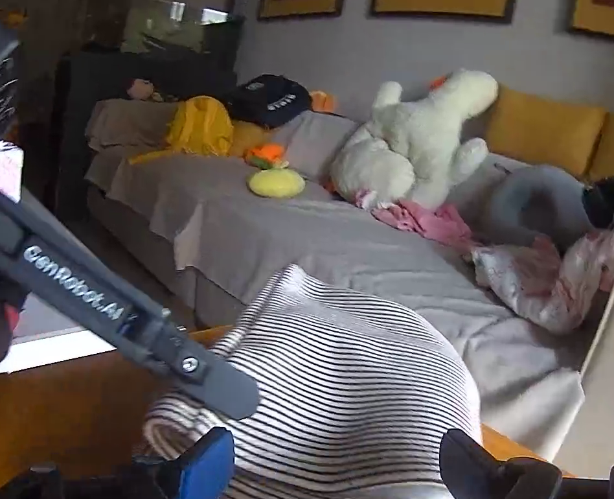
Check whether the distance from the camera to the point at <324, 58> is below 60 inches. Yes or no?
no

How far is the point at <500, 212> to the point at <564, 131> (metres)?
Best guess: 0.381 metres.

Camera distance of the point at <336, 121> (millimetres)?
I'd estimate 1913 millimetres.

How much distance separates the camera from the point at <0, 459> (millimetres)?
Looks like 199 millimetres.

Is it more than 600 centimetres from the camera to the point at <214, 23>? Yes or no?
no

